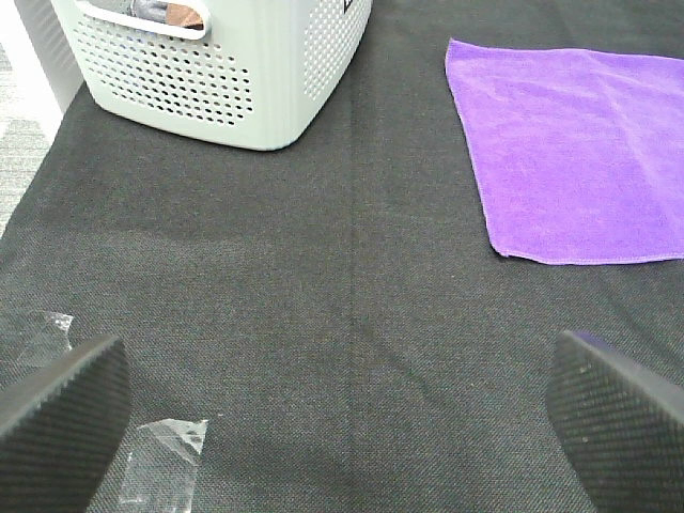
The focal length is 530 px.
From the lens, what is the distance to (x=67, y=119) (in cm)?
48.7

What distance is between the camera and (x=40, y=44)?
504mm

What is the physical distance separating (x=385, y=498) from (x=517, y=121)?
0.356 metres

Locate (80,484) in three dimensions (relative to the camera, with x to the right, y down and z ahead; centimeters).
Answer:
(-4.9, 4.7, 10.0)

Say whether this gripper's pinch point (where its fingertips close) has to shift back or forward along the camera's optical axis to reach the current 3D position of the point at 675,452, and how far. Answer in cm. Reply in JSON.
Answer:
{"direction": "back", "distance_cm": 4.0}

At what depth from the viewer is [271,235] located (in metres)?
0.408

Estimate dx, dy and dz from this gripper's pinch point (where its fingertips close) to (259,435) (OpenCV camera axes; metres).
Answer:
(-0.048, 0.088, 0.192)

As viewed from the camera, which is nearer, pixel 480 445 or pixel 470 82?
pixel 480 445

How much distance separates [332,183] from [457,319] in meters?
0.157

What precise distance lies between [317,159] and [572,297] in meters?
0.232

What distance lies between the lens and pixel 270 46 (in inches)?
14.68

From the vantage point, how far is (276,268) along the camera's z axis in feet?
1.275

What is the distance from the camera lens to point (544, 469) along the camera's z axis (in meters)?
0.305

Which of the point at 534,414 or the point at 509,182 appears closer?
the point at 534,414

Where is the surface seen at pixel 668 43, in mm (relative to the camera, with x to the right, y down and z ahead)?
(370, -214, 599)

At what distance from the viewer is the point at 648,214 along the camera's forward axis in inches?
16.92

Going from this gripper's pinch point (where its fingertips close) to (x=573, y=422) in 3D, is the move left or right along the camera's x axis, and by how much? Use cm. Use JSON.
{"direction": "right", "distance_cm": 4.9}

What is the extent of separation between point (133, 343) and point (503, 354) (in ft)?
0.800

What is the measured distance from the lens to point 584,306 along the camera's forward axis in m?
0.375

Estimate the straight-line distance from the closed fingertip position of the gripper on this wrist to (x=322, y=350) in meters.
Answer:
0.232

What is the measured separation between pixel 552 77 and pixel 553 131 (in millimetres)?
88

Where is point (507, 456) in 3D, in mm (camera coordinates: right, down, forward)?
(97, 130, 309)

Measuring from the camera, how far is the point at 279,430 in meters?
0.315

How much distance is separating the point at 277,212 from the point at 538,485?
25.9 centimetres
